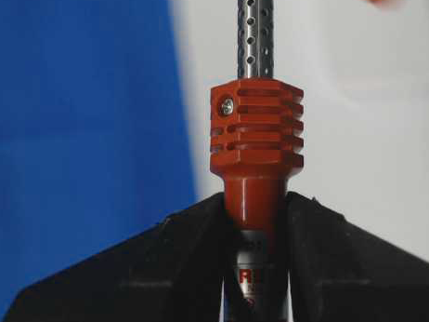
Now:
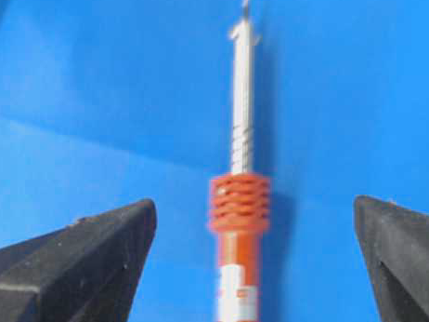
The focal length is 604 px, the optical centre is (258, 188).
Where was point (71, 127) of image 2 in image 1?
out of view
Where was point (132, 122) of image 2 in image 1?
out of view
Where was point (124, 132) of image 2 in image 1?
out of view
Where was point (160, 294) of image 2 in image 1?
out of view
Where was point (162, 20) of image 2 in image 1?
out of view
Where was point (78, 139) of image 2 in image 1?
out of view
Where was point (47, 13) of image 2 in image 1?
out of view
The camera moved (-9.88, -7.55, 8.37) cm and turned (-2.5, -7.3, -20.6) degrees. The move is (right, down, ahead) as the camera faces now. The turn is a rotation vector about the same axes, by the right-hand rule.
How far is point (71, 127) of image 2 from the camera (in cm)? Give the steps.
Same point in image 1: out of view, so can't triangulate
Depth ≈ 28.0 cm
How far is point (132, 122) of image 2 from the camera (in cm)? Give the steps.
Same point in image 1: out of view, so can't triangulate
Depth ≈ 27.7 cm
